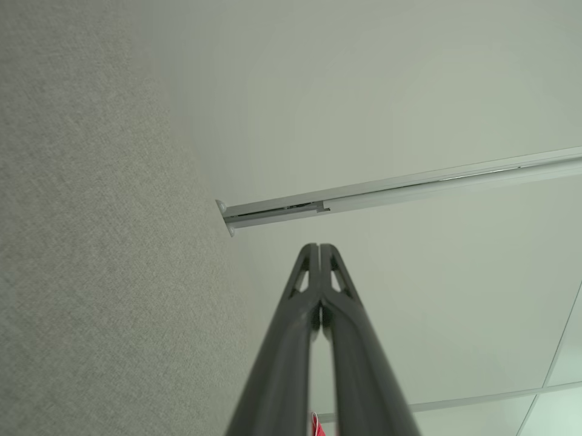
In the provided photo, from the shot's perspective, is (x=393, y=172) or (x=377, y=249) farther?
(x=377, y=249)

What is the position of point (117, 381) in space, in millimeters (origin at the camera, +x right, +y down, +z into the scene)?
(-109, 103, 189)

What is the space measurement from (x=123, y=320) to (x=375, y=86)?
621 millimetres

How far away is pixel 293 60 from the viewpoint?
61.5 cm

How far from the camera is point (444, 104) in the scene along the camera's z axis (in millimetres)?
630

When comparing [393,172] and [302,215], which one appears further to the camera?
[302,215]

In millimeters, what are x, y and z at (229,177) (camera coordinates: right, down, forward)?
(-147, -97, 746)

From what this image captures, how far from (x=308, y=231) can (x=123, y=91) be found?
1.915ft

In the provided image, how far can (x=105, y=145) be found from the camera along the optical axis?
22.8 cm

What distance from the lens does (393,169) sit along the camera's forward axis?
0.709 meters

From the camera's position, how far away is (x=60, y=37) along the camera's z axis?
8.26 inches

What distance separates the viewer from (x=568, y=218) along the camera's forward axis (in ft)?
2.376

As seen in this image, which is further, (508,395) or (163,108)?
(508,395)

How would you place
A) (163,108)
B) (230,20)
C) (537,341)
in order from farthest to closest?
(537,341) > (230,20) > (163,108)

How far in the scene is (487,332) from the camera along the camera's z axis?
36.97 inches

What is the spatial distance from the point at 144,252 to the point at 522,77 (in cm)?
77.9

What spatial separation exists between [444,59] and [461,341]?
2.979 ft

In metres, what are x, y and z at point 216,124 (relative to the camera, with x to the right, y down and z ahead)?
(-0.162, -0.207, 0.686)

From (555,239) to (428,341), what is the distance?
1.695 feet

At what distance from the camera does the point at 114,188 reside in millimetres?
227

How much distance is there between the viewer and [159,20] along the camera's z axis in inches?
23.45

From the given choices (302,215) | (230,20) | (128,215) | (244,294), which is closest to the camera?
(128,215)

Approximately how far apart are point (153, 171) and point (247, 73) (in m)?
0.437
